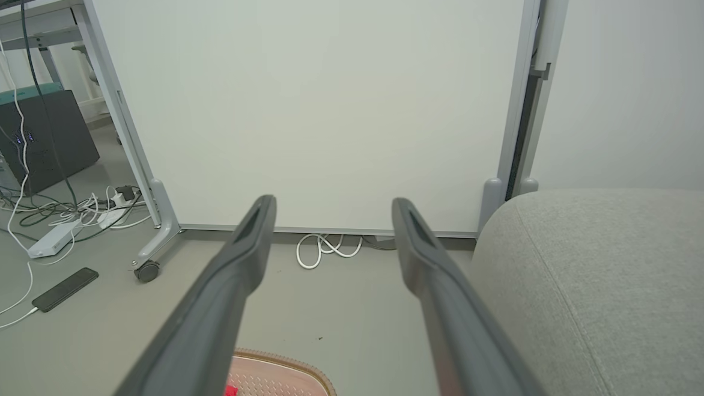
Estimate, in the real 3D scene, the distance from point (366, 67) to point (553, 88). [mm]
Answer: 392
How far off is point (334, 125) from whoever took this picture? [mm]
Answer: 711
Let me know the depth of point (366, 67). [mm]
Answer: 638
